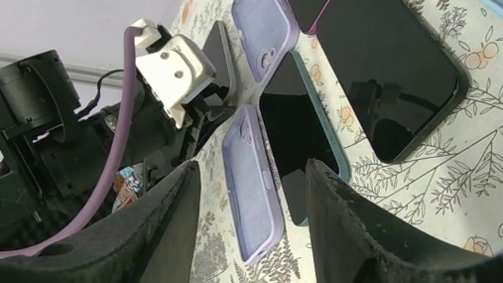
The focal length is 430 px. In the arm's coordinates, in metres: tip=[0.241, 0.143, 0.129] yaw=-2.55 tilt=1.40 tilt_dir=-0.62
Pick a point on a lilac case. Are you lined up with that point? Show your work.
Lilac case: pixel (251, 191)
Spot straight below the gripper: (493, 191)
Offset right in the image ~ -0.256 m
Offset up in the image ~ 0.031 m
Image right, in the arm's axes = (cos(yaw), sin(yaw)) = (cos(-2.55), sin(-2.55)) = (-0.830, -0.558)
Image up, in the arm's axes = (-sin(yaw), cos(yaw)) = (0.558, -0.830)
Move = offset right * image right + offset up * image up = -0.256 * (-0.830, -0.558) + 0.031 * (0.558, -0.830) = (0.230, 0.117) m
Goal = tip + move = (0.241, 0.143) + (0.230, 0.117) = (0.471, 0.260) m
Distance to move = sqrt(0.230**2 + 0.117**2) = 0.258 m
Lined up (within 0.02 m)? 0.258 >= 0.02, so no
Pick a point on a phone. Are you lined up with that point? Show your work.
Phone: pixel (403, 79)
Spot straight below the gripper: (493, 191)
Offset right in the image ~ -0.041 m
Offset up in the image ~ 0.071 m
Image right, in the arm's axes = (cos(yaw), sin(yaw)) = (cos(-2.55), sin(-2.55)) = (-0.830, -0.558)
Image up, in the arm's axes = (-sin(yaw), cos(yaw)) = (0.558, -0.830)
Move = offset right * image right + offset up * image up = -0.041 * (-0.830, -0.558) + 0.071 * (0.558, -0.830) = (0.074, -0.036) m
Goal = tip + move = (0.241, 0.143) + (0.074, -0.036) = (0.315, 0.107) m
Distance to move = sqrt(0.074**2 + (-0.036)**2) = 0.082 m
Lined up (within 0.02 m)? 0.082 >= 0.02, so no
